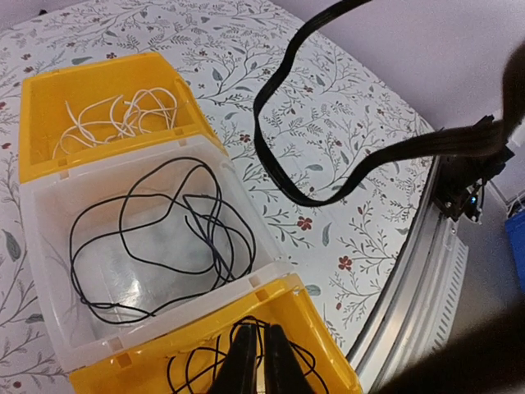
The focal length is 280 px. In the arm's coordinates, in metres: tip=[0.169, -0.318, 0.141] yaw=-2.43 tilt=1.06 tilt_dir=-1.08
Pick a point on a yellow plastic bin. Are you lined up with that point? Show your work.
Yellow plastic bin: at (134, 377)
Going straight down, the gripper lands at: (202, 342)
Gap right in the image: about -0.052 m
Gap up in the image: about -0.034 m
Image right, in the arm's axes = (cos(yaw), sin(yaw)) = (cos(-2.43), sin(-2.43)) = (-0.757, -0.653)
Image up, in the arm's axes = (-sin(yaw), cos(yaw)) = (0.653, -0.757)
Move = gap right * image right + gap up * image up = -0.052 * (-0.757, -0.653) + (-0.034) * (0.653, -0.757) = (0.017, 0.060) m
Goal = tip + move = (0.169, -0.318) + (0.017, 0.060) = (0.186, -0.258) m
Distance to move = sqrt(0.017^2 + 0.060^2) = 0.062 m
Lined up (within 0.02 m)? 0.062 >= 0.02, so no
